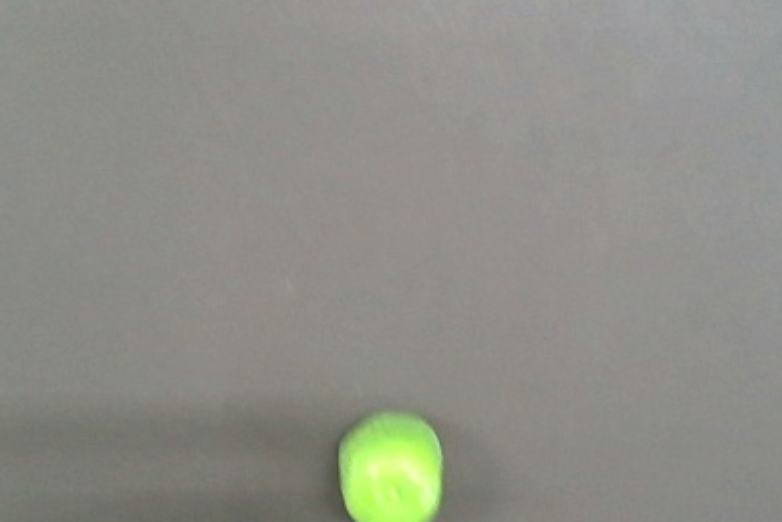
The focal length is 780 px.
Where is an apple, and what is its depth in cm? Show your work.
Pixel: (392, 472)
Endpoints: (339, 475), (442, 475)
Apparent size = 442 - 339 = 103 px
Actual size ≈ 6.5 cm
Depth = focal length × actual size / apparent size = 780 × 6.5 / 103 = 49.2 cm
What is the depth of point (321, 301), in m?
0.53
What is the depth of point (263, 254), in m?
0.52
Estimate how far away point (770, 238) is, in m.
0.52
